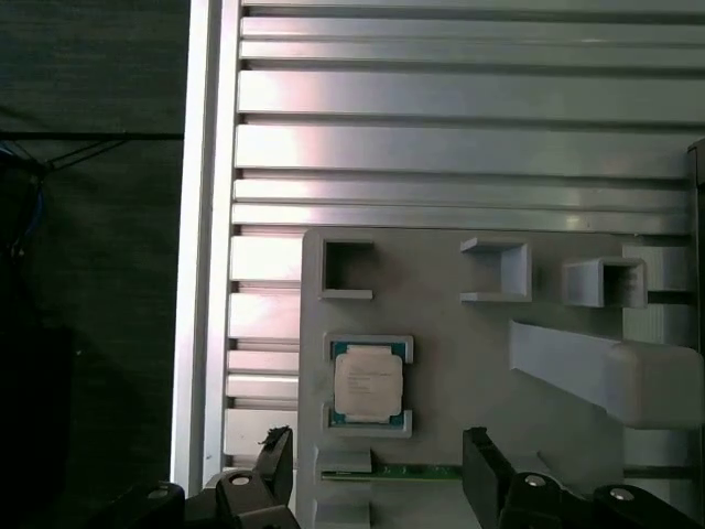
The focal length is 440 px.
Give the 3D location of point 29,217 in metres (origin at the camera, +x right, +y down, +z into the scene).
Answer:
(-0.824, -0.132, 1.110)

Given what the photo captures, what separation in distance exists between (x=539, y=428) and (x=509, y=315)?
0.077m

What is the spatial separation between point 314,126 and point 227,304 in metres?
0.140

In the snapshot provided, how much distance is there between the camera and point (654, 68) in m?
0.307

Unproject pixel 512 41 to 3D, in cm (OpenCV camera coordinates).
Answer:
(11.6, -16.3, 31.0)

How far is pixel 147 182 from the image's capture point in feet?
3.848

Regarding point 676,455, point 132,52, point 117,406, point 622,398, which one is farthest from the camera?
point 132,52

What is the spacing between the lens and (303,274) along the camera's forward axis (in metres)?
0.298

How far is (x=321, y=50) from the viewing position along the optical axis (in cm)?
31.2

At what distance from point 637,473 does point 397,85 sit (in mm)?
314

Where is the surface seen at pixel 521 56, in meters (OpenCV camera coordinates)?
(0.122, -0.151, 0.309)

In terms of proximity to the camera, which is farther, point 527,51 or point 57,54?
point 57,54

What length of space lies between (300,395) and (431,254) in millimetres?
129

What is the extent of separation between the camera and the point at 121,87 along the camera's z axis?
120.0 centimetres

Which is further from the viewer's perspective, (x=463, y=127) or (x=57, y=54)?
(x=57, y=54)

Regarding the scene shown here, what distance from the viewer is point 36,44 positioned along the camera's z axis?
121.3cm

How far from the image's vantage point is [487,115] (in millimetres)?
307

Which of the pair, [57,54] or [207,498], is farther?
[57,54]

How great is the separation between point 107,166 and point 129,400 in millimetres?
627

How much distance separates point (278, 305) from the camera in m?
0.303

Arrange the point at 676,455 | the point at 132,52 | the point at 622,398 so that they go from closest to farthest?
the point at 622,398, the point at 676,455, the point at 132,52

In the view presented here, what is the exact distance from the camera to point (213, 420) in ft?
0.982
